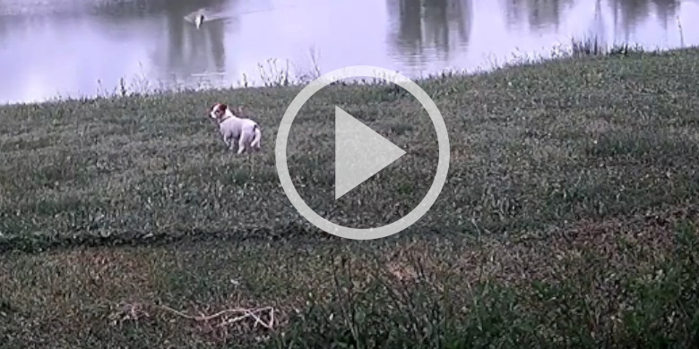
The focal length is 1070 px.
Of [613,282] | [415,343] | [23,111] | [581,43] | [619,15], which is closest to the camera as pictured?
[415,343]

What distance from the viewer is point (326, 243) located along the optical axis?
394cm

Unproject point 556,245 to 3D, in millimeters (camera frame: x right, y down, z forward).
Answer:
(725, 250, 3755)

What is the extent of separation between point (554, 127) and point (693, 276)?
3089 millimetres

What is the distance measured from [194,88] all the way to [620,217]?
6534 millimetres

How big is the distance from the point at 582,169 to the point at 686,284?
2.20m

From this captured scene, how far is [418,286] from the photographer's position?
303 cm

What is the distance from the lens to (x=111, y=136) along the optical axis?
20.9 feet

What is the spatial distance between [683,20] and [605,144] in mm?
9943

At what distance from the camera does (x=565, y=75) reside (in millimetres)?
7930

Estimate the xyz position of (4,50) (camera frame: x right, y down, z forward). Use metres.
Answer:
(-4.58, -1.65, 14.22)

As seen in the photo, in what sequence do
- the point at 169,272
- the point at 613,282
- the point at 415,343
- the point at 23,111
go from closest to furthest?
the point at 415,343
the point at 613,282
the point at 169,272
the point at 23,111

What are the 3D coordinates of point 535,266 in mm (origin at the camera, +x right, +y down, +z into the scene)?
(611, 302, 3513)

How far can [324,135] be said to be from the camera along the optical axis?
19.4 ft

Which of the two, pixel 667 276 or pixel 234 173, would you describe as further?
pixel 234 173

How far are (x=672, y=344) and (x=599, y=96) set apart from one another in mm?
4683

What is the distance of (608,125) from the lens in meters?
5.71

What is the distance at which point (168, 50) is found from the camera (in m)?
13.1

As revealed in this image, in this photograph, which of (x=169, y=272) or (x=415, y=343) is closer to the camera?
(x=415, y=343)

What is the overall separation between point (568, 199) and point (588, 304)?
181cm

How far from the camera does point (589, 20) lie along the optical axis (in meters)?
14.8

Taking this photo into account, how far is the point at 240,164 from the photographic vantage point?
16.8 ft

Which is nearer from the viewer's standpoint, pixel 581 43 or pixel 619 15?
pixel 581 43
